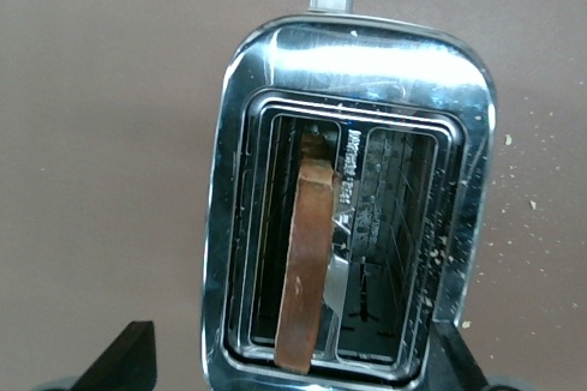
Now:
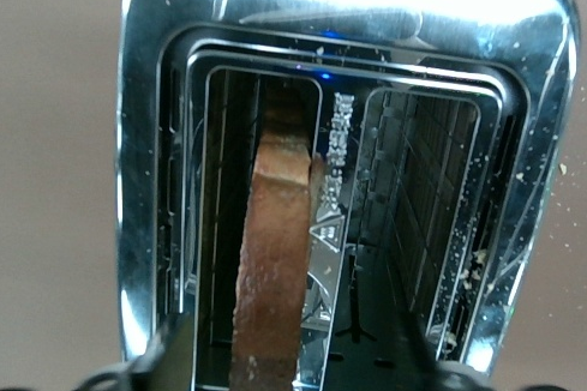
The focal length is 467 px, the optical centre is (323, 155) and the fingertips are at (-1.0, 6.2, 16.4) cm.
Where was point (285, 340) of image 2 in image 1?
[317, 273]
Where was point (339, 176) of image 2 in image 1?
[351, 182]
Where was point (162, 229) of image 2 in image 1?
[236, 218]
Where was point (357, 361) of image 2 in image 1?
[364, 331]
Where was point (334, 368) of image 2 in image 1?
[347, 334]
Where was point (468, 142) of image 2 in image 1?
[431, 160]
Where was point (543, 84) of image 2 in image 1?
[474, 125]
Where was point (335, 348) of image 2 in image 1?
[348, 323]
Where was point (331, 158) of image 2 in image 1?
[346, 170]
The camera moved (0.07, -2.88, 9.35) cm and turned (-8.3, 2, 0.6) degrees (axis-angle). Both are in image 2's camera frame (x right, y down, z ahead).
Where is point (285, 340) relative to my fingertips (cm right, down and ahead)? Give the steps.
Match in image 1: (317, 273)
Lens distortion: small
With the camera's turn undone = (317, 273) rotated by (8.3, -2, -0.6) degrees = (302, 203)
Shift in y = 203 − 340 = -137 px
Pixels from centre = 203 − 155 = 48 px
Depth = (focal length × move down − pixels from centre × move ahead) / shift = (467 × (-2.88) − 48 × 9.35) / (-137) = (-1344.96 − 448.8) / (-137) = -1793.76 / (-137) = 13.1 cm
Right of the camera = (x − centre x) × depth / focal length = (285 − 323) × 13.1 / 467 = -1.1 cm
Down from the camera = (y − centre y) × depth / focal length = (340 − 155) × 13.1 / 467 = 5.2 cm
Offset = (right, down, depth) − fingertips = (-1.1, 5.2, 13.1) − (-1.0, 6.2, 16.4) = (-0.1, -1.0, -3.3) cm
Between the fingers? maybe
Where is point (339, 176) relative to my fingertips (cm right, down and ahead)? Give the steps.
Match in image 1: (351, 182)
Lens distortion: small
With the camera's turn undone = (351, 182) rotated by (8.3, -2, -0.6) degrees = (335, 114)
Shift in y = 114 − 176 = -62 px
Pixels from centre = 114 − 155 = -41 px
Depth = (focal length × move down − pixels from centre × move ahead) / shift = (467 × (-2.88) − (-41) × 9.35) / (-62) = (-1344.96 − (-383.35)) / (-62) = -961.61 / (-62) = 15.5 cm
Right of the camera = (x − centre x) × depth / focal length = (339 − 323) × 15.5 / 467 = 0.5 cm
Down from the camera = (y − centre y) × depth / focal length = (176 − 155) × 15.5 / 467 = 0.7 cm
Offset = (right, down, depth) − fingertips = (0.5, 0.7, 15.5) − (-1.0, 6.2, 16.4) = (1.5, -5.5, -0.9) cm
Between the fingers? no
